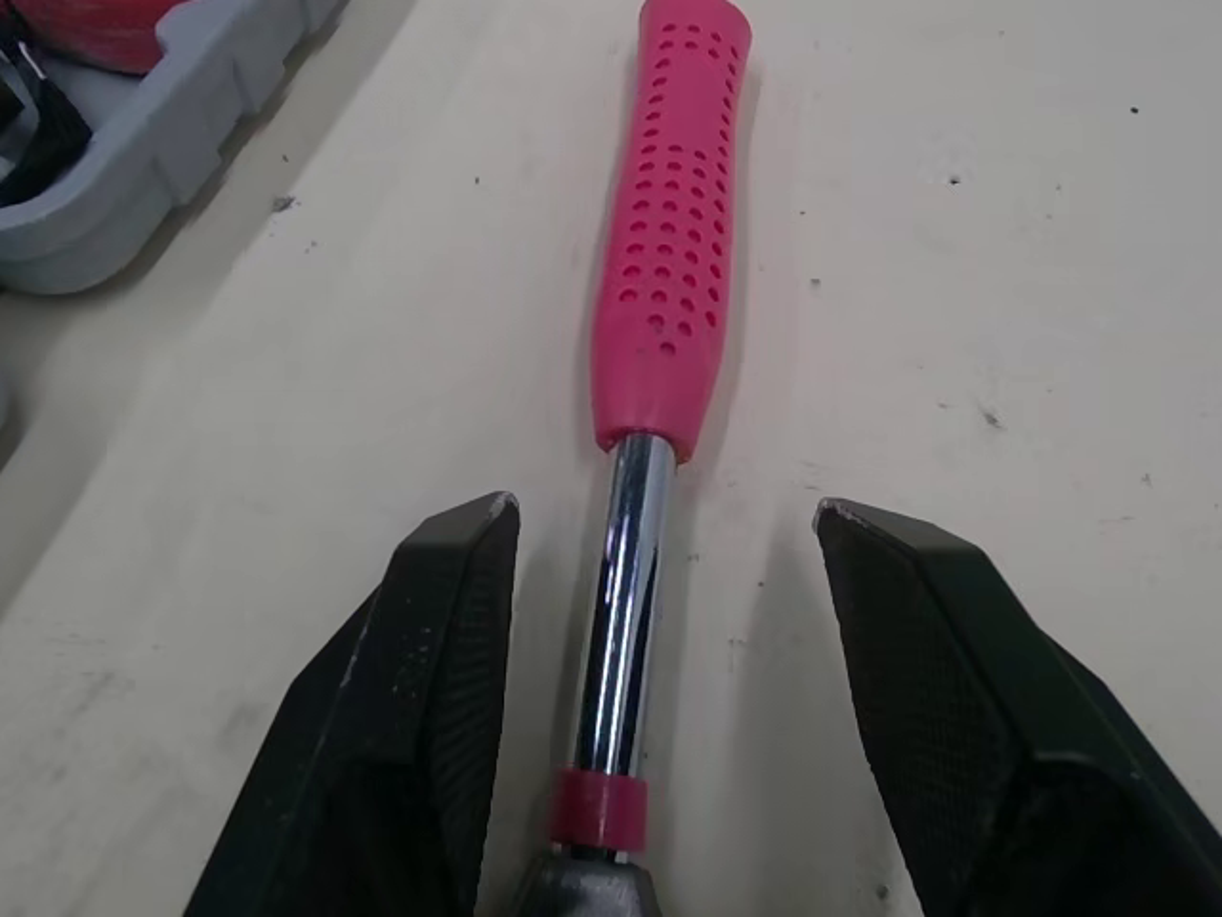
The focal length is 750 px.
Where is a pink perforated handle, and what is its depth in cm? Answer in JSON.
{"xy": [663, 297], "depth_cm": 11.8}
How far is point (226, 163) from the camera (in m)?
0.143
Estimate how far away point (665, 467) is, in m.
0.113
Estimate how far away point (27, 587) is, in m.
0.106
